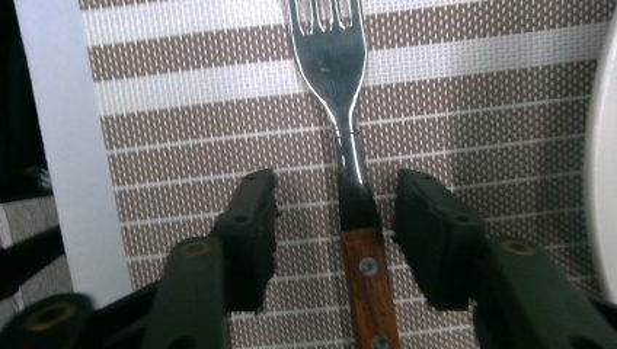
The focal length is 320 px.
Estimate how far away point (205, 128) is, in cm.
10.6
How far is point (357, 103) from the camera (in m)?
0.106
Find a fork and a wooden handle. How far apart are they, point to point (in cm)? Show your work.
Fork: pixel (328, 42), depth ~ 10.1 cm
Wooden handle: pixel (373, 314), depth ~ 10.4 cm
Offset in the image plane ~ 9.0 cm
Depth offset = 10.4 - 10.1 = 0.3 cm
Straight-line distance = sqrt(offset in the image plane**2 + depth offset**2) = sqrt(9.0**2 + 0.3**2) = 9.0 cm
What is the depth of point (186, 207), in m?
0.109
